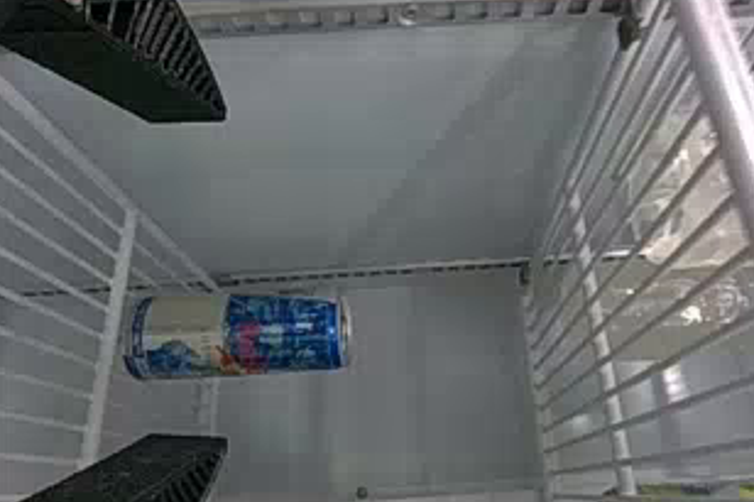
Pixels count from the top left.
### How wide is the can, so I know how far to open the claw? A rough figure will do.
roughly 47 mm

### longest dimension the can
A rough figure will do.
roughly 131 mm

